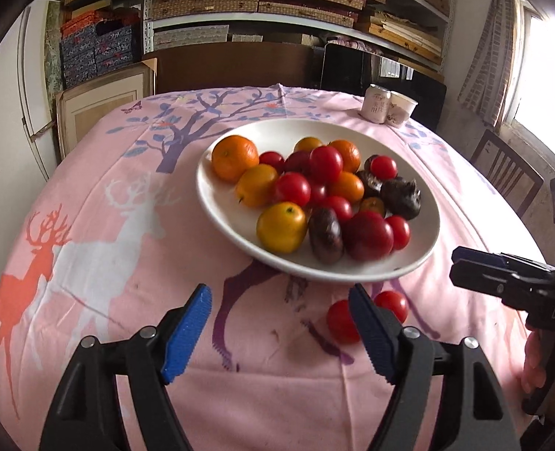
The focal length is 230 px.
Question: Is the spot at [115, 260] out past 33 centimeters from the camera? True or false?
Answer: false

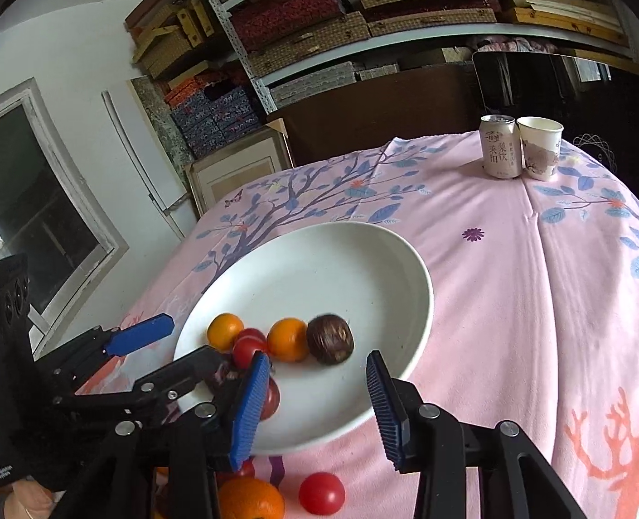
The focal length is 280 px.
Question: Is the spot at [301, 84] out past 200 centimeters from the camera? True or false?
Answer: false

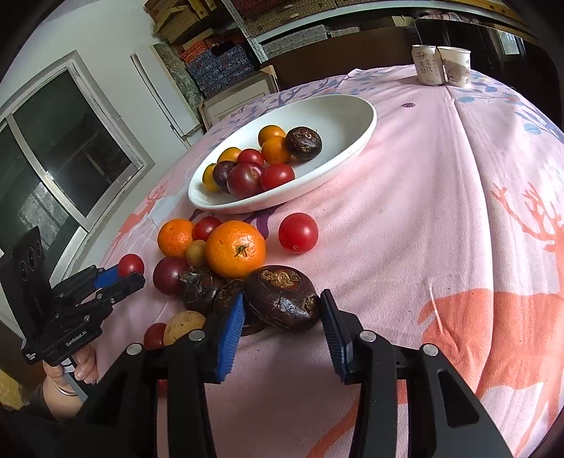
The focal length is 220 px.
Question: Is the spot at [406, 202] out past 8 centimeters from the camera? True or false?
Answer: true

